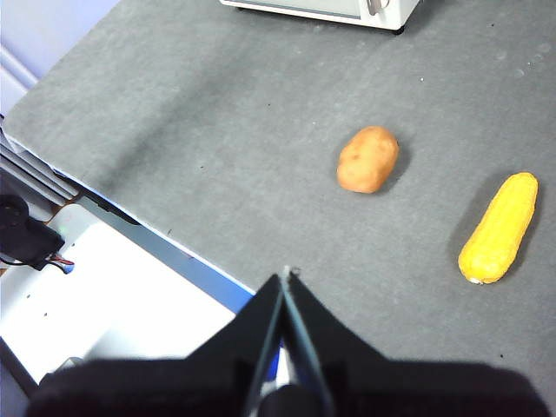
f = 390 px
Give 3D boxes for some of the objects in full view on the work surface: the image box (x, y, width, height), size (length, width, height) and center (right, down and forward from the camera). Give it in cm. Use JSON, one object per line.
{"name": "brown potato", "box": [337, 126, 62, 67], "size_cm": [8.0, 5.4, 5.5], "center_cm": [10.9, -4.9, 46.6]}

